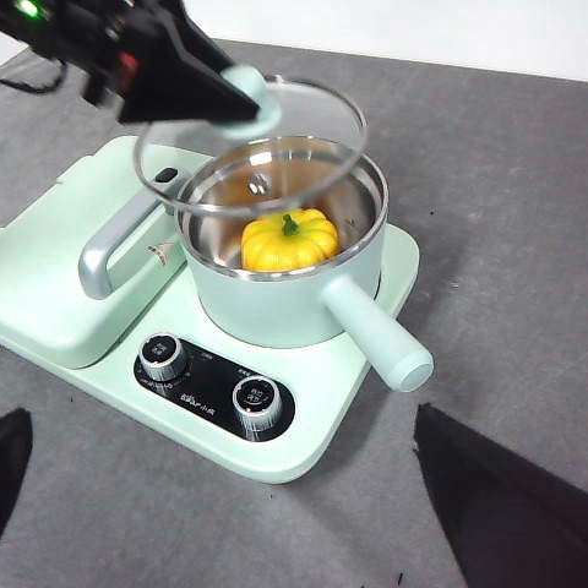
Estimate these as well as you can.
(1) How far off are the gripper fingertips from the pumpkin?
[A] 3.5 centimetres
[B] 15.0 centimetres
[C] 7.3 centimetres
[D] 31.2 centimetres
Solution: D
